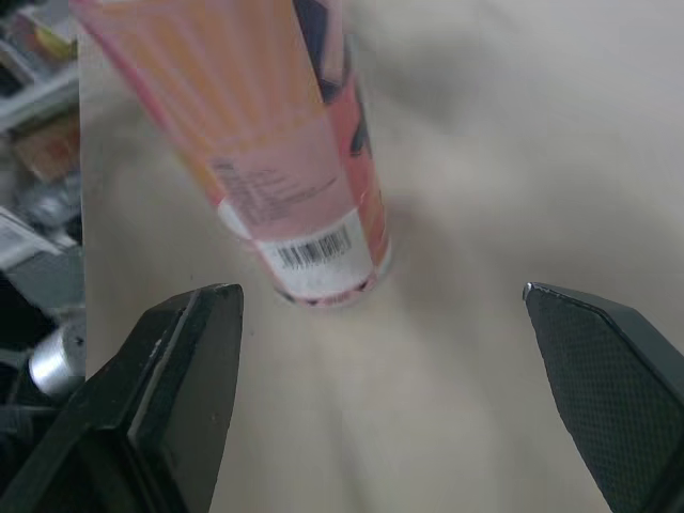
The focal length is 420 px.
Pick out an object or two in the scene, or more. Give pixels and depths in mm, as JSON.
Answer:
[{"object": "tube", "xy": [284, 138], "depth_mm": 109}]

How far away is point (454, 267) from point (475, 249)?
12 mm

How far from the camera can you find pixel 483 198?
18.4 centimetres

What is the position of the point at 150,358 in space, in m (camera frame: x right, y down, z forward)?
(-0.029, 0.015, 0.062)

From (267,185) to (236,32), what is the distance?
0.137 feet

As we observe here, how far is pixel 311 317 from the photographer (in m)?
0.174

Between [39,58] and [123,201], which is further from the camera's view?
[39,58]

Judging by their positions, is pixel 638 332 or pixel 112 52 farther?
pixel 112 52

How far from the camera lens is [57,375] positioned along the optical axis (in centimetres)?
36.0

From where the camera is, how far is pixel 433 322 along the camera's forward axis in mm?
160

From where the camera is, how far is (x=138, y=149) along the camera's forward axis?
0.914ft

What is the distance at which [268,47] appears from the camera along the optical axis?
3.61 inches

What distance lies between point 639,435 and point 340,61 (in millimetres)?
101

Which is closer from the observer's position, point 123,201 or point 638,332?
point 638,332

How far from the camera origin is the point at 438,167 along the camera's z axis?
201 mm

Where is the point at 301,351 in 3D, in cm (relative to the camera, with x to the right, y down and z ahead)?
(-1.7, 3.8, 16.7)

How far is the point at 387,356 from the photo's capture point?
15.8 cm
